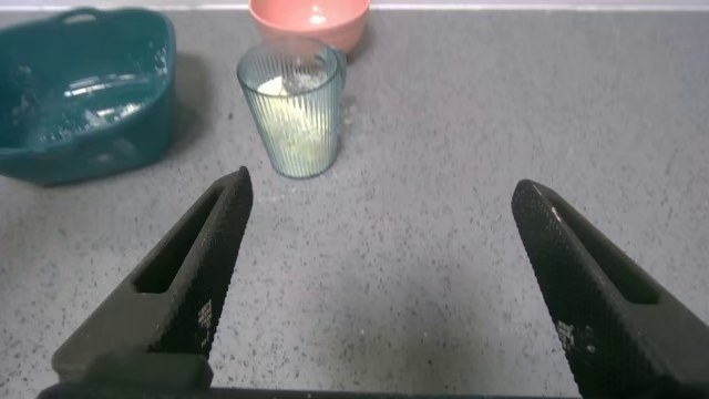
Prompt: How wide do my fingers need to spread to hold the cup @ 291,109? Report lengths in inches.
Response: around 3.0 inches

Prompt: what length is the cup @ 291,109
Report lengths in inches.
Response: around 5.0 inches

Prompt: How much distance separates the camera from the basin @ 44,155? Report lengths in inches.
Response: around 11.6 inches

